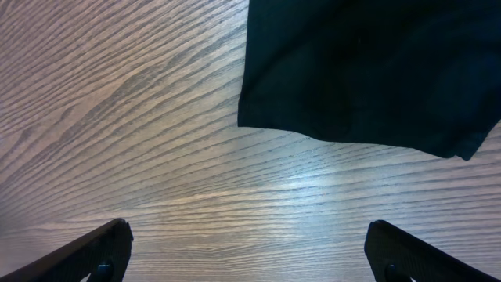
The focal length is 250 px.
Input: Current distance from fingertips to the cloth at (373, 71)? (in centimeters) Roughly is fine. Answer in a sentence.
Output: The Euclidean distance from the gripper fingertips to the cloth at (373, 71) is 11 centimeters.
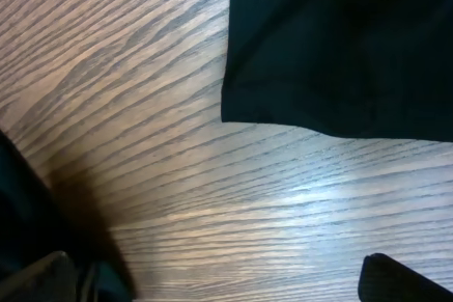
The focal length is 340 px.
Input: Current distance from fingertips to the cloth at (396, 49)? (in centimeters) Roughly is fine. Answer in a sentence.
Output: The Euclidean distance from the gripper fingertips to the cloth at (396, 49) is 12 centimeters.
